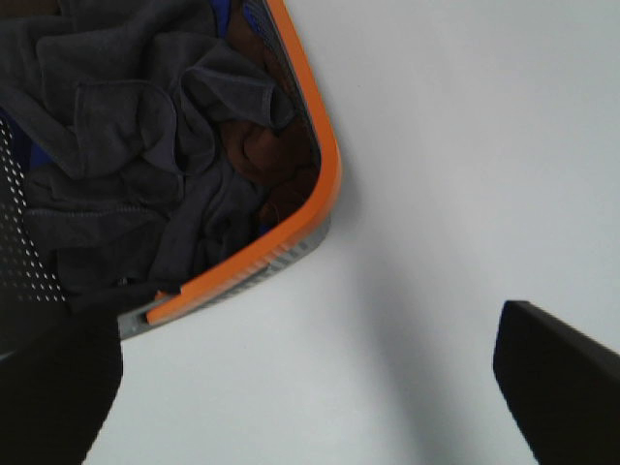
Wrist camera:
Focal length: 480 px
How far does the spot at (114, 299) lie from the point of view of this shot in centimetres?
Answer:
38.0
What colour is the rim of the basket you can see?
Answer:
Orange
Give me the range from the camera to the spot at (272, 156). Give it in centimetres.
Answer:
37.1
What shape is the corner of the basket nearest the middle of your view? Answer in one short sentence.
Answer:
The corner is smoothly rounded.
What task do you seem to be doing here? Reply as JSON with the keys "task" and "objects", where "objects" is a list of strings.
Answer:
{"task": "handling fabric items in or near a basket", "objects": ["basket", "fabric items"]}
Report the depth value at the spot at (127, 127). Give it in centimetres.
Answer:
39.0
